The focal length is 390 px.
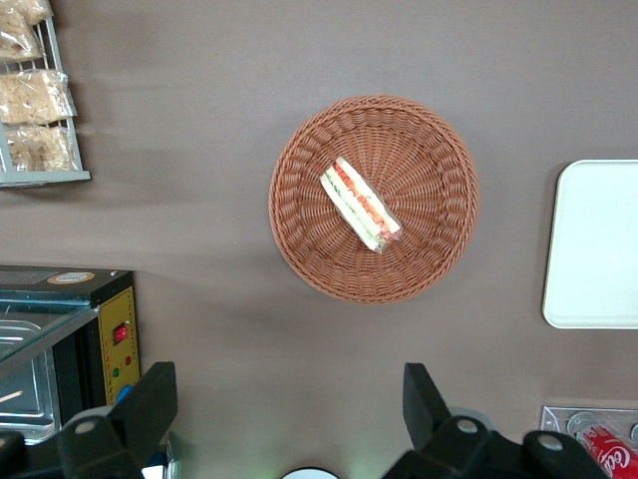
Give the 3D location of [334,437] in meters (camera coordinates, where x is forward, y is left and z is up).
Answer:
(0.688, -0.023, -0.344)

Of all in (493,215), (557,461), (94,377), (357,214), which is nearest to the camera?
(557,461)

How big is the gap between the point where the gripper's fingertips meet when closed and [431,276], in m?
0.439

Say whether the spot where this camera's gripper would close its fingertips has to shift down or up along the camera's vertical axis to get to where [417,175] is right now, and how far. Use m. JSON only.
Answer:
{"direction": "up", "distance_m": 0.156}

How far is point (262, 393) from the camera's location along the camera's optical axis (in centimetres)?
67.7

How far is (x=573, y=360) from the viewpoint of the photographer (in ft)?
2.101

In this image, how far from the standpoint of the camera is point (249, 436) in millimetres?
695

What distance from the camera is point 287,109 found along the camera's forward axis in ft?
1.895

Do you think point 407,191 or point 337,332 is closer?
point 407,191

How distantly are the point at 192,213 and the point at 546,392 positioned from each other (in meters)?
0.663

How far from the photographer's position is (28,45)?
1.748ft

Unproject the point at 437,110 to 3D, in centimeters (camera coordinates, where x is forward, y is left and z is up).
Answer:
(57.0, -17.0, 19.9)

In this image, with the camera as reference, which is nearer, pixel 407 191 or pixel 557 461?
pixel 557 461

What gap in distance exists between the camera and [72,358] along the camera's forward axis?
1.722ft

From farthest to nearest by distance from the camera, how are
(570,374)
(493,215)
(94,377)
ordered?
(570,374)
(493,215)
(94,377)

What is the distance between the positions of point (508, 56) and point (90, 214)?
68.3cm

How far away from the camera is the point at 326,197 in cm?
58.4

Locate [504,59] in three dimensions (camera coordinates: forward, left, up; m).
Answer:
(0.552, -0.263, 0.266)

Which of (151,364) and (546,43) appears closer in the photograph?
(546,43)

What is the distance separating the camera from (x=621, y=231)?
59.1 cm

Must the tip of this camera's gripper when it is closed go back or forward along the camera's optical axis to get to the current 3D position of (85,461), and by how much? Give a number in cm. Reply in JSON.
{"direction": "back", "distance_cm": 7.3}

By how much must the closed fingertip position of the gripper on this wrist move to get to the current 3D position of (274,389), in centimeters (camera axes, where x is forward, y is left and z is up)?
(51.0, 7.0, -20.0)

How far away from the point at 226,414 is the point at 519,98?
70.3cm

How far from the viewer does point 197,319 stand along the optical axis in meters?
0.653

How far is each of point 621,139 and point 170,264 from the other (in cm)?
71.8

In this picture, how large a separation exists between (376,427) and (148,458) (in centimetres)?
63.1

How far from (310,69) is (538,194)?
0.392 m
